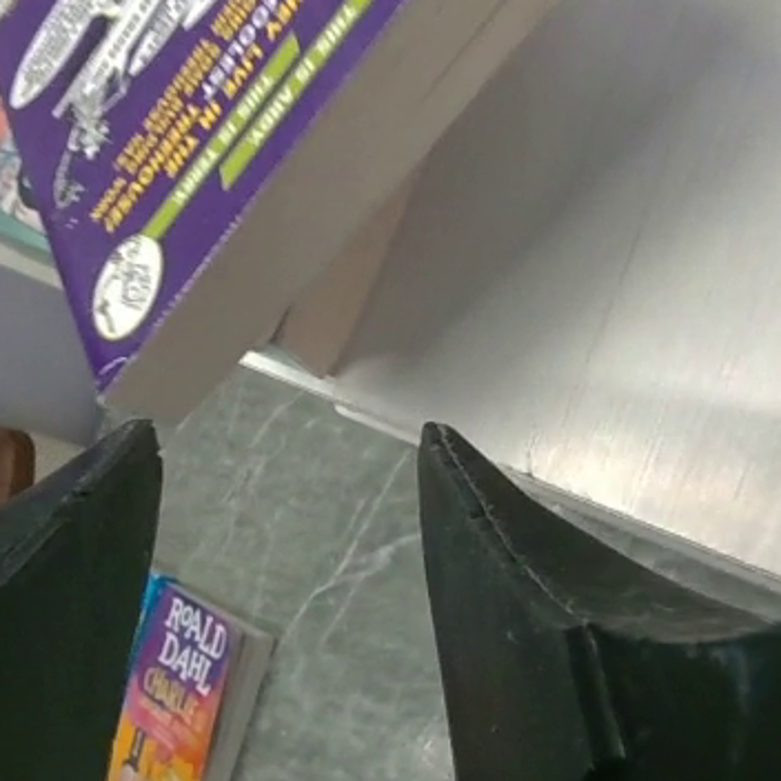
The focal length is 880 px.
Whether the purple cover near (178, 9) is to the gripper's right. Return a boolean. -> false
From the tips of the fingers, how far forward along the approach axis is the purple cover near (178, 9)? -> 10.4 centimetres.
